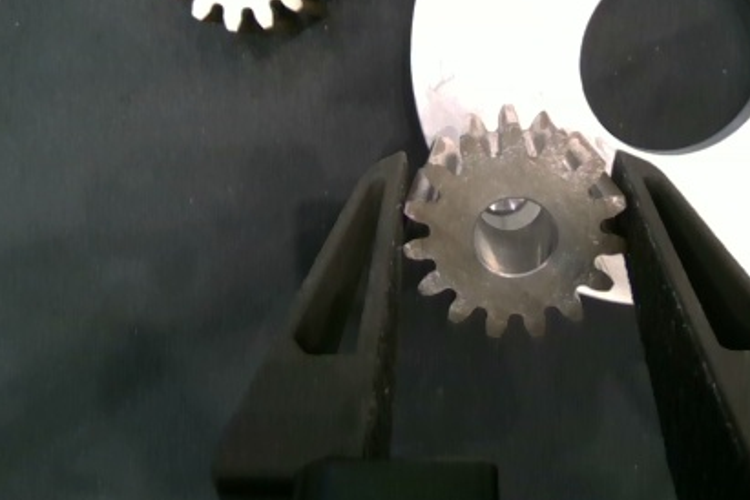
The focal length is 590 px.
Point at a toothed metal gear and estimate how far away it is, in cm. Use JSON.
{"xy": [515, 196], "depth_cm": 10.8}
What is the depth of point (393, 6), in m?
0.16
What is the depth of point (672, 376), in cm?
8.6
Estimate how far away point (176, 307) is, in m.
0.18
